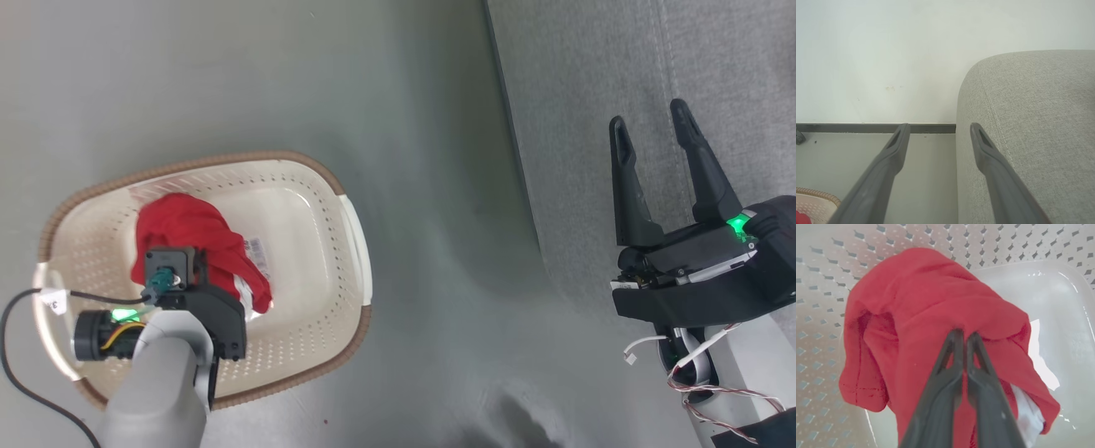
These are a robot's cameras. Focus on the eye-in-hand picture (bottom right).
(1) Depth estimate for the spot at x=1030, y=293, please.
Solution: The spot at x=1030, y=293 has a depth from the camera of 10.0 in.
(2) From this vantage point, how far off is the spot at x=886, y=236?
Solution: The range from the camera to the spot at x=886, y=236 is 6.9 in.
(3) What's the depth to the spot at x=1036, y=354?
Solution: Measured from the camera, the spot at x=1036, y=354 is 9.7 in away.
(4) Need depth of the spot at x=811, y=429 from the camera.
Solution: The distance from the camera to the spot at x=811, y=429 is 7.5 in.
(5) How much distance separates the camera from the spot at x=875, y=443?
Solution: The spot at x=875, y=443 has a depth from the camera of 9.6 in.
(6) Camera-to-spot at x=1037, y=263 range?
Solution: Measured from the camera, the spot at x=1037, y=263 is 9.8 in away.
(7) For this image, is the spot at x=809, y=369 less than 4 in away from the camera? Yes or no?
Solution: No.
(8) For the log: distance between the spot at x=1036, y=354 and the spot at x=1037, y=263?
Solution: The straight-line distance between the spot at x=1036, y=354 and the spot at x=1037, y=263 is 3.8 in.
